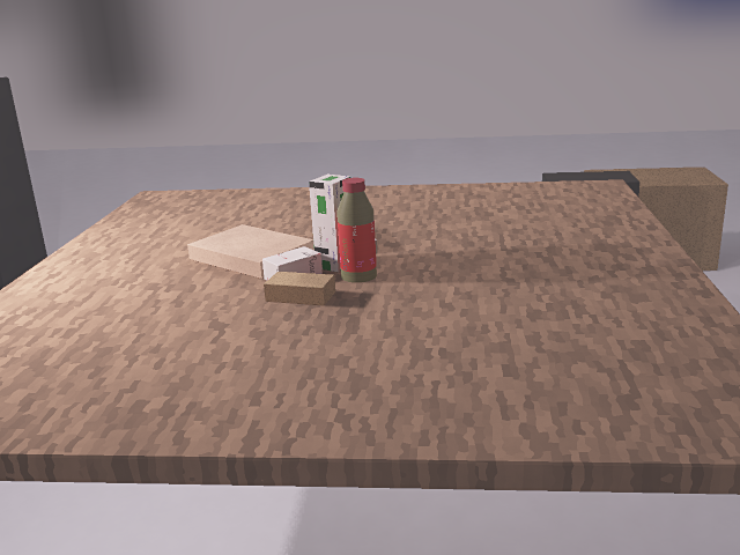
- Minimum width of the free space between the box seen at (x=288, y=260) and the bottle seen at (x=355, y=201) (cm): 3.0
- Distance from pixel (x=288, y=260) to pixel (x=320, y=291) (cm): 10.2
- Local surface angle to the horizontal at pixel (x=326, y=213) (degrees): 90
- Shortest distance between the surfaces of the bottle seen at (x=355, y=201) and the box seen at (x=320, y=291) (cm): 3.9
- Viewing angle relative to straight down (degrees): 69
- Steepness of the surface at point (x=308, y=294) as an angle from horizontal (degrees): 90
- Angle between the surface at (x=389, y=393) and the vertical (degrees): 90
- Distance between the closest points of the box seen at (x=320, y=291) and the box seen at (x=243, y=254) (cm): 4.8
